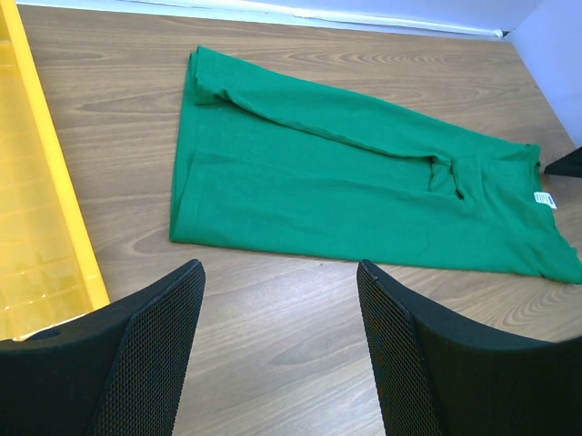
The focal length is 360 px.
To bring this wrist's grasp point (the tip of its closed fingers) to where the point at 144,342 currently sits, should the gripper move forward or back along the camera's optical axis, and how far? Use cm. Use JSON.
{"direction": "back", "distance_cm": 6.0}

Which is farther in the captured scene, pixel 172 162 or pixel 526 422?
pixel 172 162

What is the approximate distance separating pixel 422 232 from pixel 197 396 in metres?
0.338

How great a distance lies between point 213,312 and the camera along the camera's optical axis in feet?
1.138

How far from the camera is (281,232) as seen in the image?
0.401 m

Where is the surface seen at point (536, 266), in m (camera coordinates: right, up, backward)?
(0.368, -0.066, -0.533)

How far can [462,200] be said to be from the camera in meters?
0.524

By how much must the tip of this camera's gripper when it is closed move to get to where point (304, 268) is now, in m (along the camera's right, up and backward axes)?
(0.017, -0.035, -0.250)

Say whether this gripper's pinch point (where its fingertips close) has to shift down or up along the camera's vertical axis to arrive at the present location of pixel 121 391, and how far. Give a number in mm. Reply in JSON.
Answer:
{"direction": "down", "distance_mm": 21}

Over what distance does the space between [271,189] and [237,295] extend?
0.428ft

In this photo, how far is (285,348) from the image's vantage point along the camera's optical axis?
358 millimetres

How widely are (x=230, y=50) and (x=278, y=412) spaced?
0.449 meters

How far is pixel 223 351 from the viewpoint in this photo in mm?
337

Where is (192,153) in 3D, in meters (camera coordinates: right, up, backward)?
(-0.115, 0.078, -0.401)

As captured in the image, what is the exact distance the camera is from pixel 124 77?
41.0 centimetres

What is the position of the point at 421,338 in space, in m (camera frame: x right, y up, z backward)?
(0.027, -0.024, -0.074)

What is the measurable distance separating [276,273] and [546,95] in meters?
0.776

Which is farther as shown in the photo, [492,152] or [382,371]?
[492,152]

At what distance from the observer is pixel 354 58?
0.575 meters

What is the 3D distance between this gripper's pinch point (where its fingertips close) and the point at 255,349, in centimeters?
22.8

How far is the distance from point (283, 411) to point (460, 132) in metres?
0.504

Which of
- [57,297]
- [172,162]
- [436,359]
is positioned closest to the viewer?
[436,359]

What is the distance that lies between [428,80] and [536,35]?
38.9cm

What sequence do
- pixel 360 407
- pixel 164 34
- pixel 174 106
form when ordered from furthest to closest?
pixel 164 34 → pixel 174 106 → pixel 360 407

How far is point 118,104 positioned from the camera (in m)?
0.395

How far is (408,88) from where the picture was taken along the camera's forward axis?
0.596 m

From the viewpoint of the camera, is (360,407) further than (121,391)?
Yes
